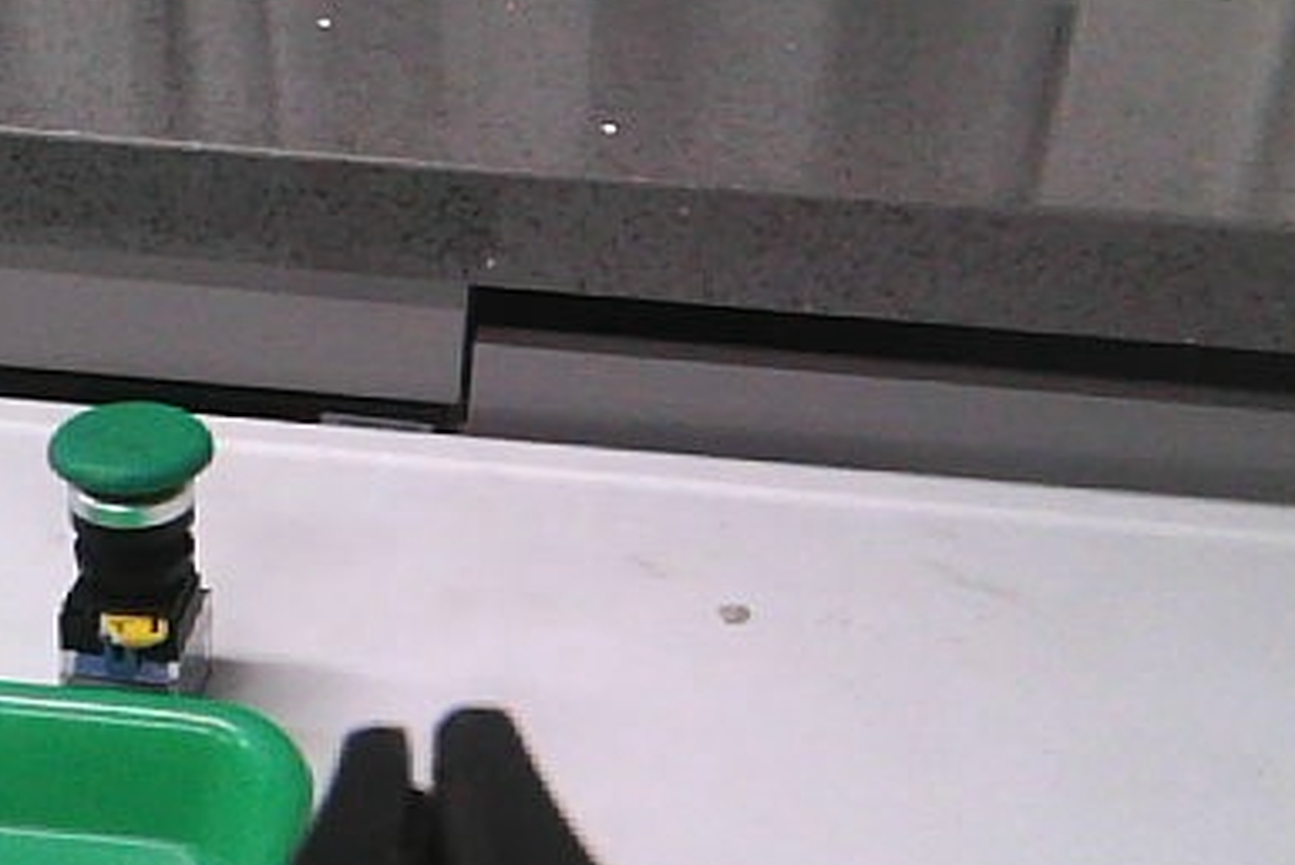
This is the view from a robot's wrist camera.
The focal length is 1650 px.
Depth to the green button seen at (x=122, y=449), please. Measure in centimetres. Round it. 38 cm
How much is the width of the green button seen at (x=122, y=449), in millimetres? 36 mm
